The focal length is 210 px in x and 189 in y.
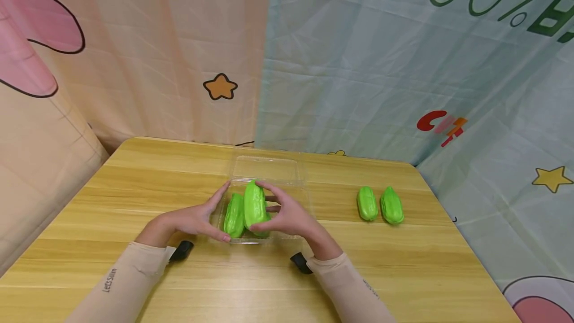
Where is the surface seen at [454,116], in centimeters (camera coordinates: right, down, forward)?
(53.2, -16.3, 66.9)

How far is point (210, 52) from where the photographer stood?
49.0 centimetres

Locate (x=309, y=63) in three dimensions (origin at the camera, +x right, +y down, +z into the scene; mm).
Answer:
(52, -267, 512)

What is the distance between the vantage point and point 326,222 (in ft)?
1.790

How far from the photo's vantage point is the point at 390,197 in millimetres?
592

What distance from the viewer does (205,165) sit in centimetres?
61.9

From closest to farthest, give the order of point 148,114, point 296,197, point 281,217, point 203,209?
point 281,217 → point 203,209 → point 296,197 → point 148,114

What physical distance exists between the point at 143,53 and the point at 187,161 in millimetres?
312

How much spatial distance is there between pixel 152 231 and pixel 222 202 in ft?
0.502

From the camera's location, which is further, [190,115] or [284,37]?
[190,115]

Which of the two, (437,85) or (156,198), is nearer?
(156,198)

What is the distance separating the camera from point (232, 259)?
444 millimetres

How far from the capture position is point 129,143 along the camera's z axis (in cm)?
62.5

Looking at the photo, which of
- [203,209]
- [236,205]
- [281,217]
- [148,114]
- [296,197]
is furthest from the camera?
[148,114]

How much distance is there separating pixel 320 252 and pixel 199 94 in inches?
20.95

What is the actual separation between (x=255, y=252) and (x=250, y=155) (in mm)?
332

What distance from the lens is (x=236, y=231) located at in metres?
0.445

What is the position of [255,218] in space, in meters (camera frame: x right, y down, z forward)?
(-0.066, 0.124, 0.409)

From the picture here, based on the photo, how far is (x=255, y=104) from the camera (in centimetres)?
61.1

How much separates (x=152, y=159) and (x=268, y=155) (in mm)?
341

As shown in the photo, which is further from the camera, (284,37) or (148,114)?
(148,114)

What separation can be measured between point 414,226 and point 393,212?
9.1 cm

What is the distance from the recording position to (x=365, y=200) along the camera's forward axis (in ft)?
1.868
